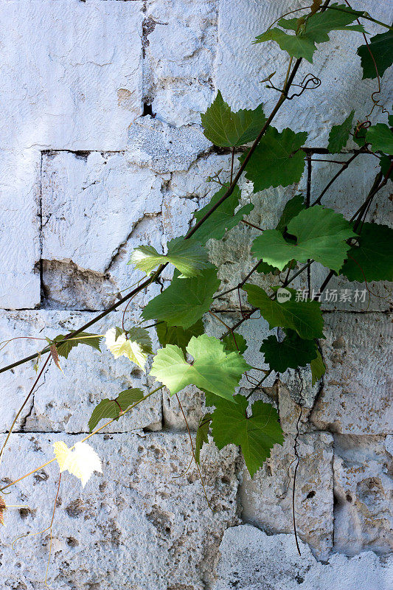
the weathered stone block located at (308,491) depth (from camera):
110.2 cm
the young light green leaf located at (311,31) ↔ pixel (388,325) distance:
48.3 cm
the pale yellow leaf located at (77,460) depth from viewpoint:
86.1 cm
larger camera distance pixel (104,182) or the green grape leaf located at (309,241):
Pixel (104,182)
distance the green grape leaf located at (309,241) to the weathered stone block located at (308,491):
47.5 cm
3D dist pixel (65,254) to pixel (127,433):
30.8 cm
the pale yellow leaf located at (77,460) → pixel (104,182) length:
46.0 cm
